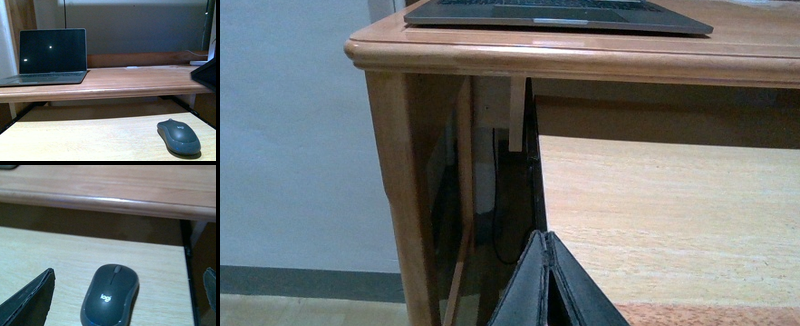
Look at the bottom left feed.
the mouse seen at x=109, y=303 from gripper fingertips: 0.111 m
